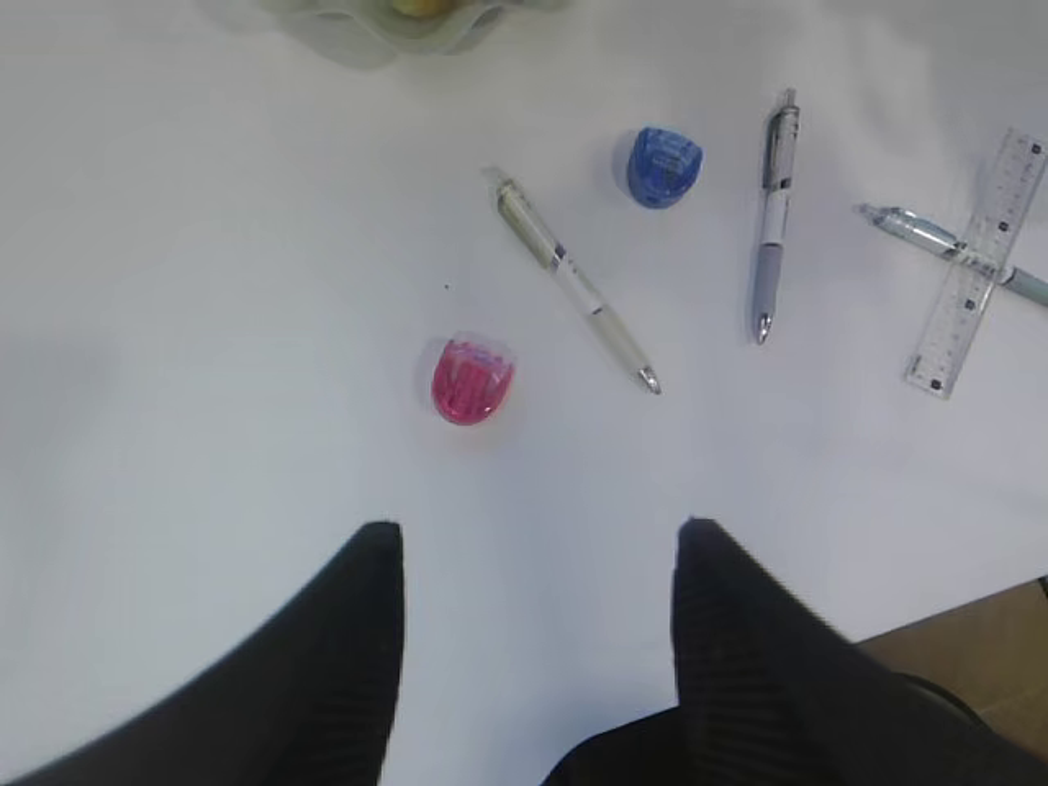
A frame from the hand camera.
will need to grip the pink sharpener @ (472, 380), how wide is it
(Unit: cm) Round it.

4 cm.

